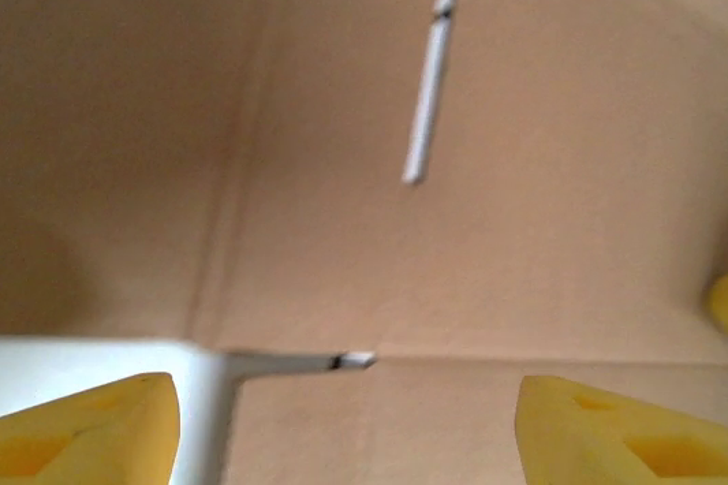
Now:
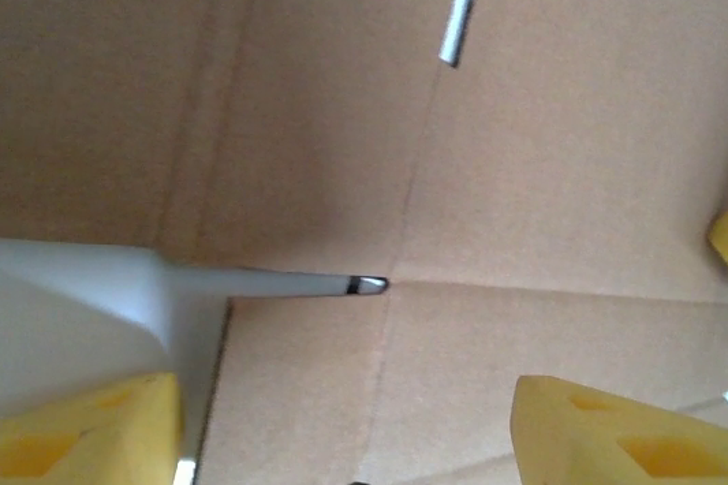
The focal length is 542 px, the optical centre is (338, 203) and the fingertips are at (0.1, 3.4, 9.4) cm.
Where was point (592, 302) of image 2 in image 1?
[577, 367]
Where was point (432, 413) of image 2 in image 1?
[421, 469]
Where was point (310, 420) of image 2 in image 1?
[309, 471]
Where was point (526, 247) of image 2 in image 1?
[503, 323]
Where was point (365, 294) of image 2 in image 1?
[353, 368]
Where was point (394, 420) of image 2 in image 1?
[385, 474]
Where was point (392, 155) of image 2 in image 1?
[368, 258]
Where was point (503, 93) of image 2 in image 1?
[465, 200]
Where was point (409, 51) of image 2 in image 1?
[375, 180]
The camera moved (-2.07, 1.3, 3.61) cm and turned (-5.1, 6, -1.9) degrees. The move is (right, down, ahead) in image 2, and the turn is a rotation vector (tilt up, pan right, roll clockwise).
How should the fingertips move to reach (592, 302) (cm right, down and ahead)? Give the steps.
In image 1: (577, 367)
Lens distortion: small
Corrected for the turn = (577, 367) rotated by (5.1, -6, 1.9) degrees = (503, 317)
Parallax in x = 503 − 592 = -89 px
Pixels from centre = 503 − 338 = 165 px
Depth = (focal length × move right − pixels from centre × move ahead) / parallax = (542 × (-2.07) − 165 × 3.61) / (-89) = (-1121.94 − 595.65) / (-89) = -1717.59 / (-89) = 19.3 cm
Right of the camera = (x − centre x) × depth / focal length = (592 − 338) × 19.3 / 542 = 9.0 cm
Down from the camera = (y − centre y) × depth / focal length = (302 − 203) × 19.3 / 542 = 3.5 cm
From the fingertips = (right, down, depth) − fingertips = (9.0, 3.5, 19.3) − (0.1, 3.4, 9.4) = (8.9, 0.1, 9.9) cm
Would the fingertips close on that exact spot? no
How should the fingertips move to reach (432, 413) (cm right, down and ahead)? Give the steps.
In image 1: (421, 469)
Lens distortion: small
Corrected for the turn = (421, 469) rotated by (5.1, -6, 1.9) degrees = (354, 411)
Parallax in x = 354 − 432 = -78 px
Pixels from centre = 354 − 338 = 16 px
Depth = (focal length × move right − pixels from centre × move ahead) / parallax = (542 × (-2.07) − 16 × 3.61) / (-78) = (-1121.94 − 57.76) / (-78) = -1179.7 / (-78) = 15.1 cm
Right of the camera = (x − centre x) × depth / focal length = (432 − 338) × 15.1 / 542 = 2.6 cm
Down from the camera = (y − centre y) × depth / focal length = (413 − 203) × 15.1 / 542 = 5.9 cm
From the fingertips = (right, down, depth) − fingertips = (2.6, 5.9, 15.1) − (0.1, 3.4, 9.4) = (2.5, 2.5, 5.7) cm
Would the fingertips close on that exact spot? no
